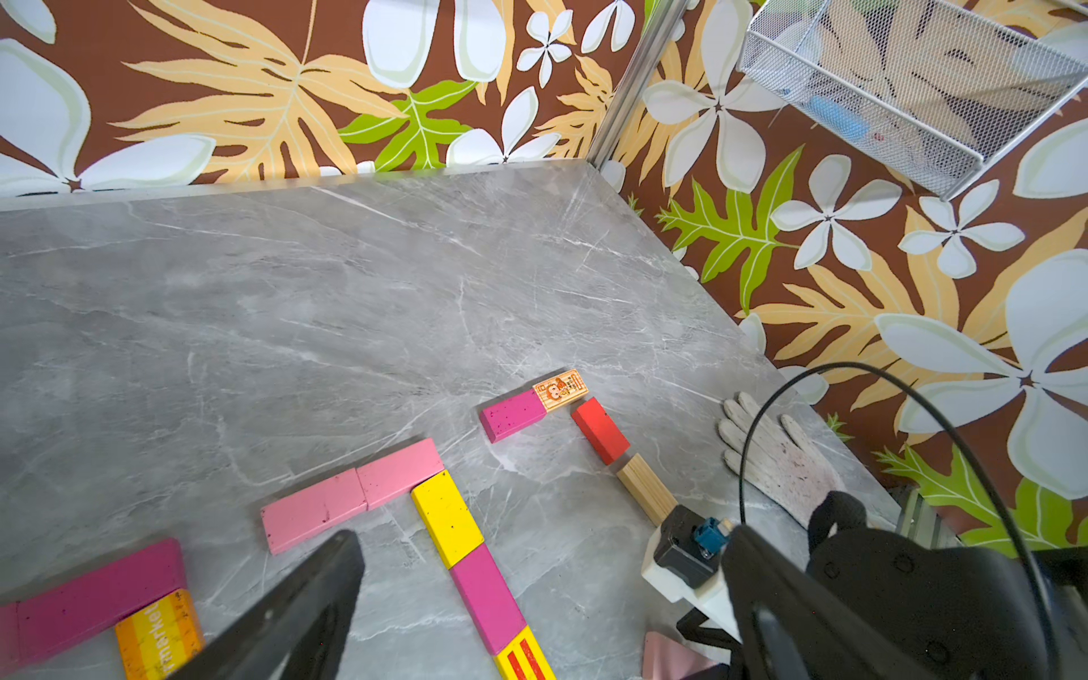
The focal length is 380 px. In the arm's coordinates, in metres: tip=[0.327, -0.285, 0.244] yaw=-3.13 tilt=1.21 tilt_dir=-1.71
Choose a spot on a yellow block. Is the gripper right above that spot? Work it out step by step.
Yellow block: at (440, 504)
Going straight down, the gripper lands at: (413, 635)
Error right in the picture ≈ 0.002 m
Error up in the picture ≈ 0.076 m
Picture right, in the arm's axes = (cos(yaw), sin(yaw)) = (cos(-3.13), sin(-3.13)) = (-1.000, -0.012)
Picture up, in the arm's axes = (-sin(yaw), cos(yaw)) = (0.012, -1.000)
Move = error right * picture right + error up * picture up = 0.002 * (-1.000, -0.012) + 0.076 * (0.012, -1.000) = (-0.001, -0.076) m
Target = tip + move = (0.327, -0.285) + (-0.001, -0.076) = (0.326, -0.361) m
Length of the move = sqrt((-0.001)^2 + (-0.076)^2) = 0.076 m
Lined up (within 0.02 m)? 0.076 >= 0.02, so no
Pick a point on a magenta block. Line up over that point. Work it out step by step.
Magenta block: at (481, 584)
Going straight down, the gripper lands at: (413, 635)
Error right in the picture ≈ 0.040 m
Error up in the picture ≈ 0.029 m
Picture right, in the arm's axes = (cos(yaw), sin(yaw)) = (cos(-3.13), sin(-3.13)) = (-1.000, -0.012)
Picture up, in the arm's axes = (-sin(yaw), cos(yaw)) = (0.012, -1.000)
Move = error right * picture right + error up * picture up = 0.040 * (-1.000, -0.012) + 0.029 * (0.012, -1.000) = (-0.040, -0.029) m
Target = tip + move = (0.327, -0.285) + (-0.040, -0.029) = (0.287, -0.314) m
Length of the move = sqrt((-0.040)^2 + (-0.029)^2) = 0.049 m
Lined up before moving (within 0.02 m)? 0.049 >= 0.02, so no
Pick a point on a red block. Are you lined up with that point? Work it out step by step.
Red block: at (602, 433)
Going straight down, the gripper lands at: (413, 635)
Error right in the picture ≈ 0.152 m
Error up in the picture ≈ 0.158 m
Picture right, in the arm's axes = (cos(yaw), sin(yaw)) = (cos(-3.13), sin(-3.13)) = (-1.000, -0.012)
Picture up, in the arm's axes = (-sin(yaw), cos(yaw)) = (0.012, -1.000)
Move = error right * picture right + error up * picture up = 0.152 * (-1.000, -0.012) + 0.158 * (0.012, -1.000) = (-0.150, -0.160) m
Target = tip + move = (0.327, -0.285) + (-0.150, -0.160) = (0.177, -0.445) m
Length of the move = sqrt((-0.150)^2 + (-0.160)^2) = 0.219 m
Lined up (within 0.02 m)? 0.219 >= 0.02, so no
